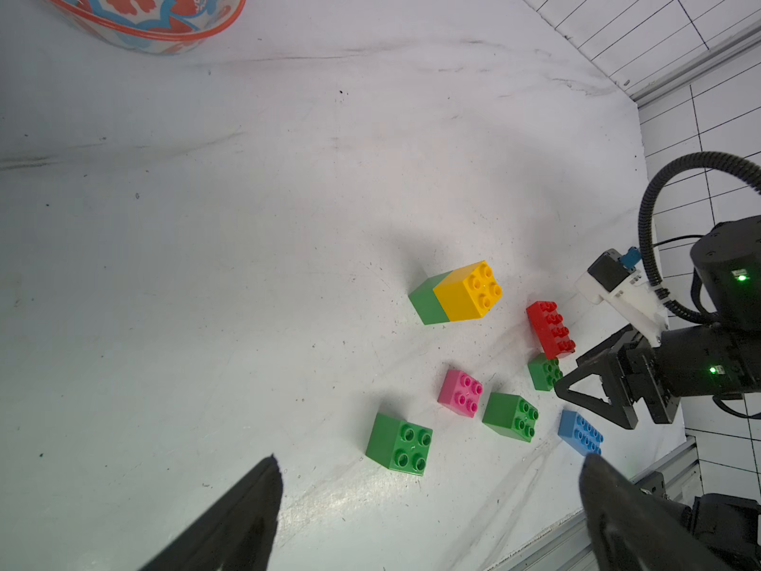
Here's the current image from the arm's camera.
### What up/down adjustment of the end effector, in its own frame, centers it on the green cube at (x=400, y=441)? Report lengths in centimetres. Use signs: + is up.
-10.9

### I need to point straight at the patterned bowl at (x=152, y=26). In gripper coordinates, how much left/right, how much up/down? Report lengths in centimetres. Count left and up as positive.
(16.8, 13.4)

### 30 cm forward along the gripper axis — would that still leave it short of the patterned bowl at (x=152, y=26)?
No.

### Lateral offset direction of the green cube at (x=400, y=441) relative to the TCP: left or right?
left

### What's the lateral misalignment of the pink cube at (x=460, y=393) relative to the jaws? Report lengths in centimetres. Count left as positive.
-3.9

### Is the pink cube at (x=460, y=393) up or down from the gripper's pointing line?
down

